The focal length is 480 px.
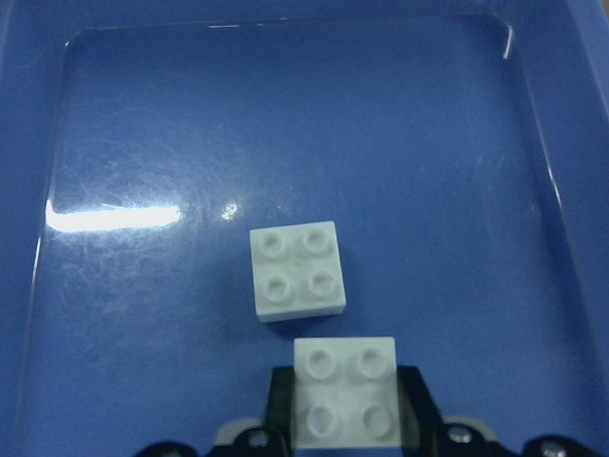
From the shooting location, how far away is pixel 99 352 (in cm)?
18.2

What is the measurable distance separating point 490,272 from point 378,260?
45 mm

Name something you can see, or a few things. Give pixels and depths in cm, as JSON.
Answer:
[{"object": "matching loose white brick", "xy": [297, 271], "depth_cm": 17.2}]

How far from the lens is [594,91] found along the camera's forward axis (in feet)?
0.624

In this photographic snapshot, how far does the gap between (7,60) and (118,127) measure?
0.049 meters

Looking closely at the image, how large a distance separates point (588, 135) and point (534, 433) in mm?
118

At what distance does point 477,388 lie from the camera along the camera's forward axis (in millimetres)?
178

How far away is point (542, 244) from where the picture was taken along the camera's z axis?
0.645 feet

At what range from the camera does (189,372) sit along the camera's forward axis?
17.9 centimetres

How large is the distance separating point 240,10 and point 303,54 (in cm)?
3.8

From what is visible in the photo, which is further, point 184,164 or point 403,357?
point 184,164

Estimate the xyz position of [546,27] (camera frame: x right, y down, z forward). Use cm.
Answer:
(11.0, -9.1, 21.4)

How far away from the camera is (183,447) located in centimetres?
11.0

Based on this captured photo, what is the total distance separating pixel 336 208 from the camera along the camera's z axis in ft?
0.663

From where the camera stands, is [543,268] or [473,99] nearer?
[543,268]

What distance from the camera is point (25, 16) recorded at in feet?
0.682

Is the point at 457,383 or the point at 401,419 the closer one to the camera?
the point at 401,419

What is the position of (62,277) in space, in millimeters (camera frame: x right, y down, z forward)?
(-96, 19, 191)
